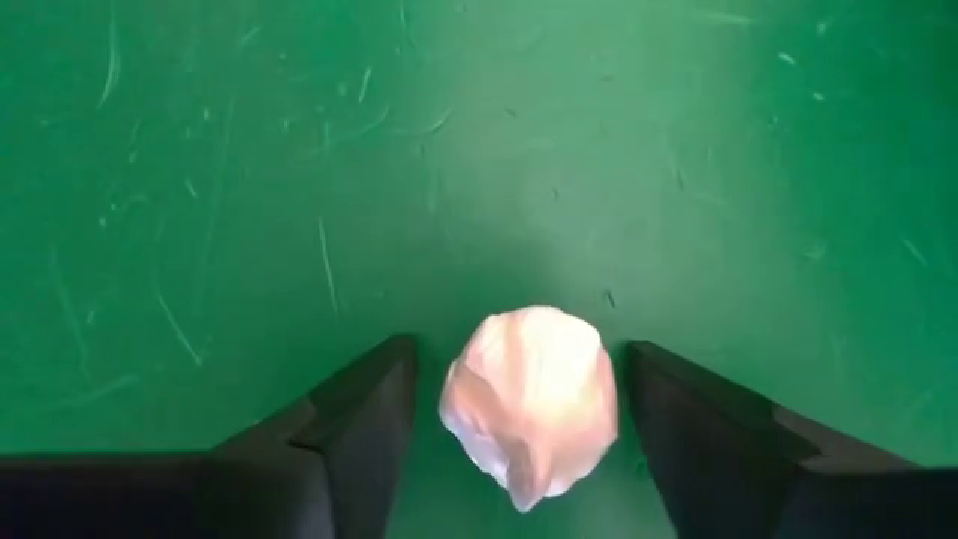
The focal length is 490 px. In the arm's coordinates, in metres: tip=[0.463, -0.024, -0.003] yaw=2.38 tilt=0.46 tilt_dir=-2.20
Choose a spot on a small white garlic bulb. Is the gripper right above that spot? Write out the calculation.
Small white garlic bulb: pixel (532, 403)
Going straight down, the gripper lands at: (526, 354)
Gap right in the image ≈ 0.000 m
Gap up in the image ≈ -0.007 m
Image right, in the arm's axes = (cos(yaw), sin(yaw)) = (cos(2.38), sin(2.38)) = (-0.724, 0.690)
Image up, in the arm's axes = (-sin(yaw), cos(yaw)) = (-0.690, -0.724)
Move = gap right · image right + gap up · image up = 0.000 · (-0.724, 0.690) + (-0.007) · (-0.690, -0.724) = (0.005, 0.005) m
Goal = tip + move = (0.463, -0.024) + (0.005, 0.005) = (0.468, -0.019) m
Distance to move = √(0.005² + 0.005²) = 0.007 m
Lined up (within 0.02 m)? 0.007 < 0.02, so yes
